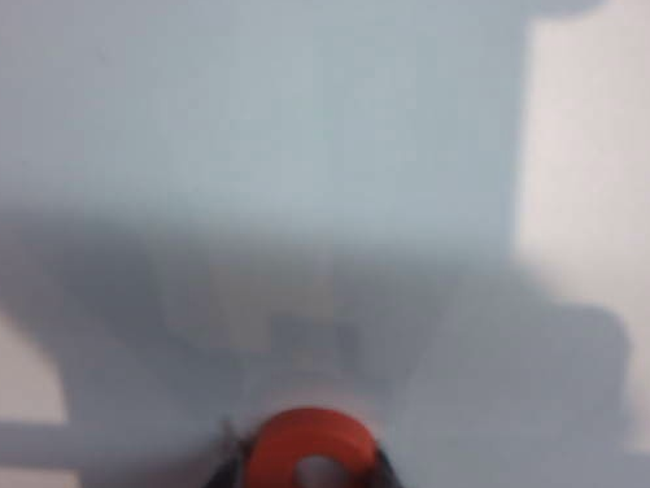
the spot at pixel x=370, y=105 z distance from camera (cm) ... 8.1
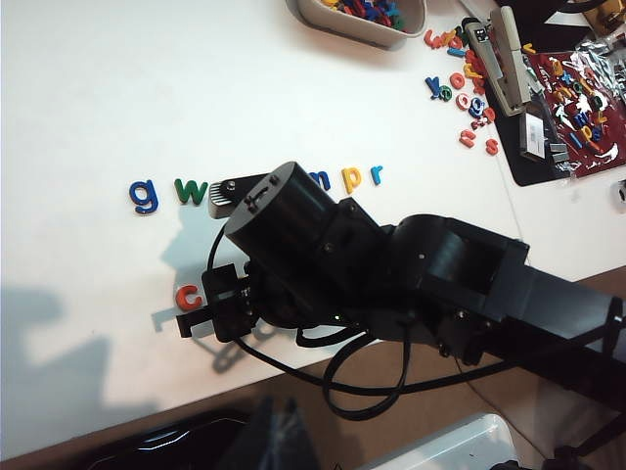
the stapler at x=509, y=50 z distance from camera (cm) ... 66.5
